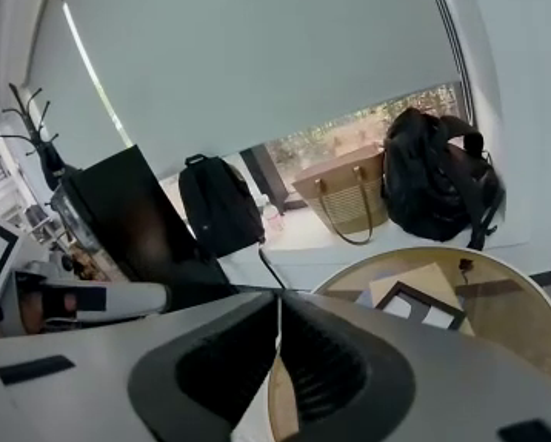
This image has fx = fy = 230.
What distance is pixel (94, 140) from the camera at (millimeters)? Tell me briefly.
From where the picture was taken, pixel (94, 140) is about 1579mm away.
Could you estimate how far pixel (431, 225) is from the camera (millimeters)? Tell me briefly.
From the lens, pixel (431, 225) is about 617mm away.
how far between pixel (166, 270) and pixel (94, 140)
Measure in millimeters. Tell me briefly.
The straight-line distance between pixel (166, 270) and pixel (94, 140) is 1381mm.
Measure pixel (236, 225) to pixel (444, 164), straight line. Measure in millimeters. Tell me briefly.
Measured point to point, pixel (236, 225) and pixel (444, 164) are 911mm apart.
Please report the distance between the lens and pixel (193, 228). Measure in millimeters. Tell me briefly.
The camera is separated from pixel (193, 228) by 1196mm.
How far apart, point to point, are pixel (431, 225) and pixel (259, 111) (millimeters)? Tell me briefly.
The segment joining pixel (431, 225) and pixel (259, 111) has a length of 782mm.
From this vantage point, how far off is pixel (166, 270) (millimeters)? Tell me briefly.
The depth of pixel (166, 270) is 1155mm.
